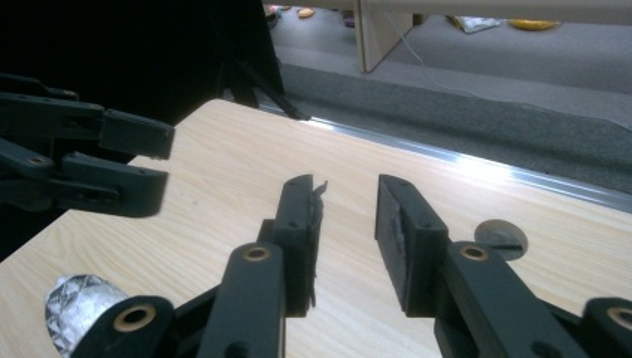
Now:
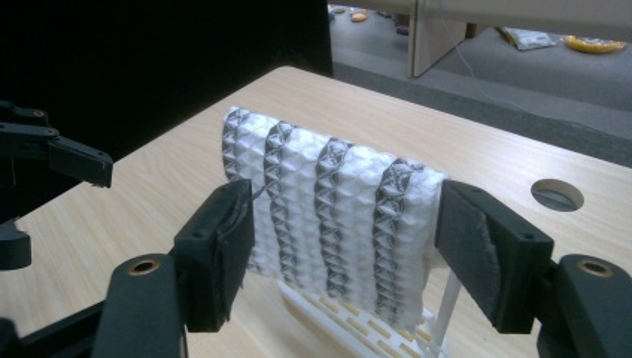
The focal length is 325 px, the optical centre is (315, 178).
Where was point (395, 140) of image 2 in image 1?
[331, 185]
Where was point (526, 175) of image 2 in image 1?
[469, 217]
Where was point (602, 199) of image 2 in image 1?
[546, 239]
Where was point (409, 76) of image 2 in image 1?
[361, 72]
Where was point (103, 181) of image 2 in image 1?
moved
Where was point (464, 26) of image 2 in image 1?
[410, 16]
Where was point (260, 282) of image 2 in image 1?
out of view
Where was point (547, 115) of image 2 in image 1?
[499, 99]
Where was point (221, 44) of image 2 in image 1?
[156, 65]
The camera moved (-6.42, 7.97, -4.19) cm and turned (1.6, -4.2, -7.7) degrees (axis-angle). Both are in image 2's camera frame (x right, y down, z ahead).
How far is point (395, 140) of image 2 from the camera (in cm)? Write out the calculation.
In image 1: (331, 185)
Lens distortion: small
Corrected for the turn = (331, 185) rotated by (-1.6, 4.2, 7.7) degrees = (353, 198)
Disparity in y = 198 - 140 = 58 px
Pixels from centre = 198 - 178 = 20 px
Depth = (focal length × move down - pixels from centre × move ahead) / disparity = (325 × 7.97 - 20 × (-4.19)) / 58 = (2590.25 - (-83.8)) / 58 = 2674.05 / 58 = 46.1 cm
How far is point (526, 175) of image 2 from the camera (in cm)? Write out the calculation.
In image 1: (469, 217)
Lens distortion: small
Corrected for the turn = (469, 217) rotated by (-1.6, 4.2, 7.7) degrees = (492, 251)
Disparity in y = 251 - 175 = 76 px
Pixels from centre = 251 - 178 = 73 px
Depth = (focal length × move down - pixels from centre × move ahead) / disparity = (325 × 7.97 - 73 × (-4.19)) / 76 = (2590.25 - (-305.87)) / 76 = 2896.12 / 76 = 38.1 cm
